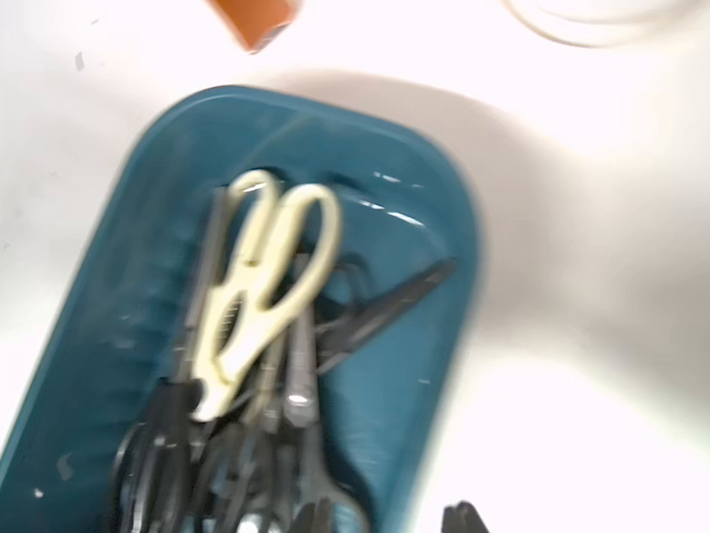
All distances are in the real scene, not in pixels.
What distance is there between the spot at [700, 531] and the spot at [213, 20]?
Answer: 0.354 metres
What distance is there between the spot at [399, 62] and the spot at [234, 524]?
Answer: 0.234 metres
What distance is there between the spot at [518, 38] and the spot at [126, 247]?
Answer: 0.218 metres
Checking: how far is the spot at [234, 524] from my camera right now?
Answer: 0.204 metres
What's the distance to the spot at [700, 531] from the camera position?
Answer: 0.170 metres
what depth is the spot at [399, 62] at
Answer: 0.245 metres
Could you estimate how far the spot at [518, 38] is from the camera?
Answer: 0.230 metres
